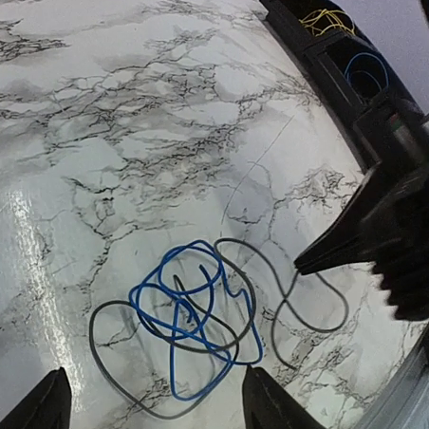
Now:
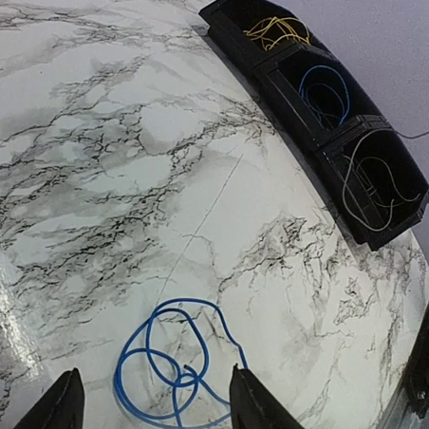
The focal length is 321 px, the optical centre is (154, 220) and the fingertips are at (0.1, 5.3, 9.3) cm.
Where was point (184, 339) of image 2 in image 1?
[247, 237]
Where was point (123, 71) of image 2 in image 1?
[199, 38]
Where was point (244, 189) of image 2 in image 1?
[294, 140]
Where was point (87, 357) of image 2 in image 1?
[174, 233]
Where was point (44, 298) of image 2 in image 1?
[142, 183]
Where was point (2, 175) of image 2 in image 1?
[110, 95]
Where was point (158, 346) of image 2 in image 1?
[229, 235]
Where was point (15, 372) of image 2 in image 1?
[115, 235]
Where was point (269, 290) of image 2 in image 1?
[312, 219]
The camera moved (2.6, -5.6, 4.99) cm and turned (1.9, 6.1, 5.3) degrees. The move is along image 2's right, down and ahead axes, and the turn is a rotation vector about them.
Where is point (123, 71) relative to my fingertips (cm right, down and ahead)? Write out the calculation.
In image 1: (199, 38)
Lens distortion: too large to triangulate
Depth by eye ≈ 27.3 cm
Right of the camera ≈ -2.8 cm
Down from the camera ≈ -13.6 cm
Offset = (right, down, depth) − fingertips = (-2.8, -13.6, 27.3) − (0.1, 5.3, 9.3) = (-2.9, -18.9, 18.0) cm
Between the fingers? no
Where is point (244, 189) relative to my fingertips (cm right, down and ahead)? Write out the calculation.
In image 1: (294, 140)
Lens distortion: too large to triangulate
Depth by eye ≈ 26.3 cm
Right of the camera ≈ 7.6 cm
Down from the camera ≈ -2.6 cm
Offset = (right, down, depth) − fingertips = (7.6, -2.6, 26.3) − (0.1, 5.3, 9.3) = (7.5, -7.9, 17.0) cm
Between the fingers? no
